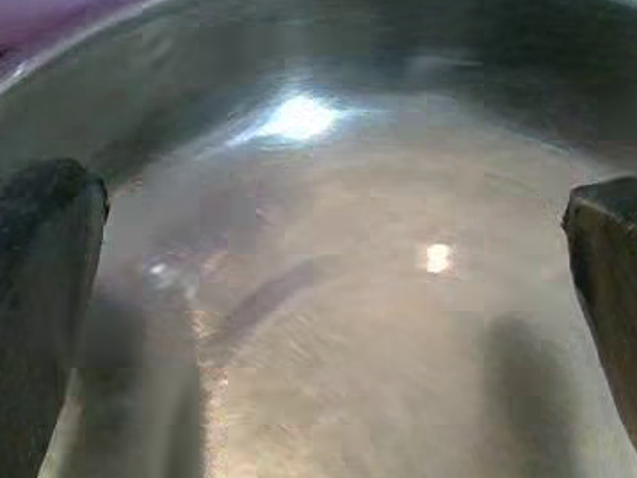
[INFO] the shallow round steel plate at (401, 276) ↔ the point at (63, 112) distance (millimeters): 65
[INFO] camera range to the shallow round steel plate at (401, 276) (millimeters): 129
[INFO] the point at (411, 251) z distance from camera (millimeters): 131
[INFO] the point at (314, 334)–the point at (303, 199) distance (millimeters): 26
[INFO] camera range to the point at (314, 334) (millimeters): 122
[INFO] depth reading for the point at (397, 354) (millimeters): 121
